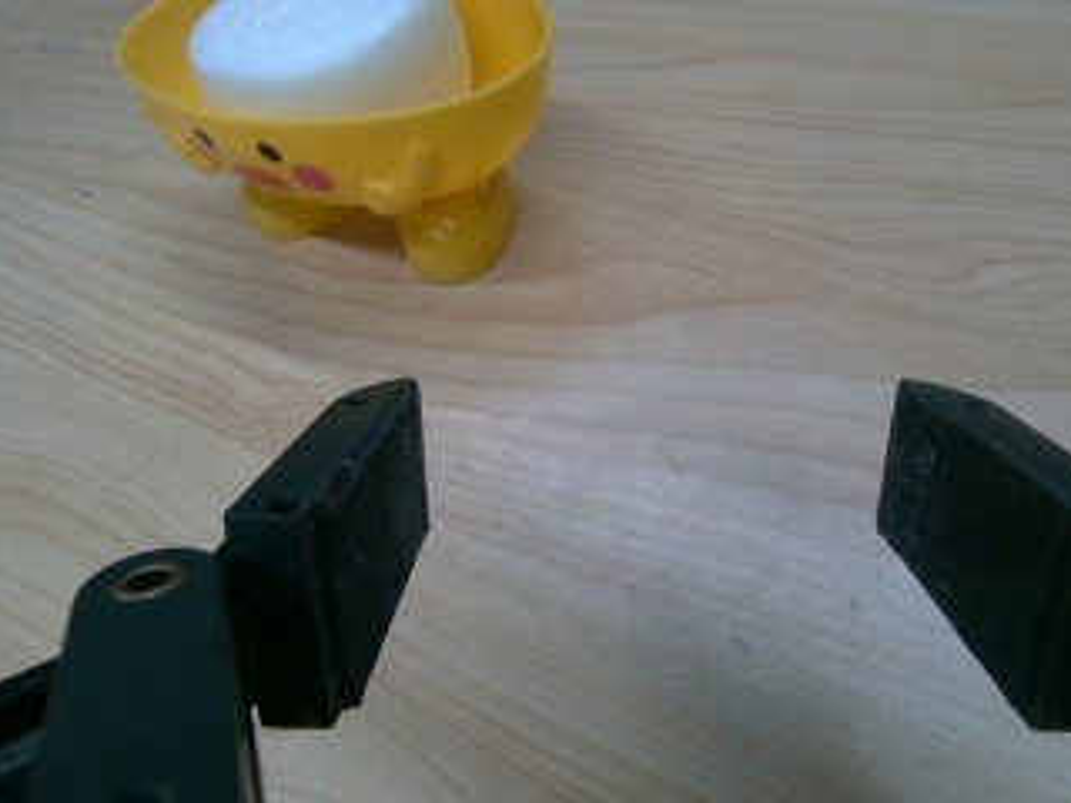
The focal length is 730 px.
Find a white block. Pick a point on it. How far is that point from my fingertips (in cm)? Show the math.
Where the fingertips would meet: pixel (652, 443), depth ≈ 11.2 cm
White block: pixel (292, 58), depth ≈ 16.0 cm
Forward = object depth − fingertip depth = 16.0 − 11.2 = 4.8 cm
Right of the fingertips ≈ -7.6 cm
Down from the fingertips ≈ -8.2 cm
Straight-line distance = √(forward² + right² + down²) = √(4.8² + (-7.6)² + (-8.2)²) = 12.2 cm
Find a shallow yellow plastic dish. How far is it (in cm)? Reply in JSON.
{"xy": [409, 165], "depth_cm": 16.3}
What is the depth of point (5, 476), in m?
0.19
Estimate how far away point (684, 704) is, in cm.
13.2
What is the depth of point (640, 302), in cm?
18.8
